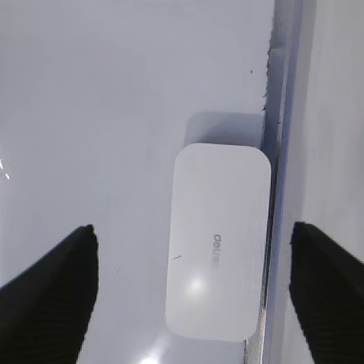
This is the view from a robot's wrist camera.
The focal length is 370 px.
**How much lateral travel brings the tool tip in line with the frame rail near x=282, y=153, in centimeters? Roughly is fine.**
Right: 6 centimeters.

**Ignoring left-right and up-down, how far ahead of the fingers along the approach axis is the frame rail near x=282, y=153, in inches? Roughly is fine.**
5 inches.

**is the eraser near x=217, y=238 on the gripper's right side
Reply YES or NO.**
YES.

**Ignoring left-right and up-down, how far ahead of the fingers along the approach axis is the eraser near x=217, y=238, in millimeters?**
96 millimeters.

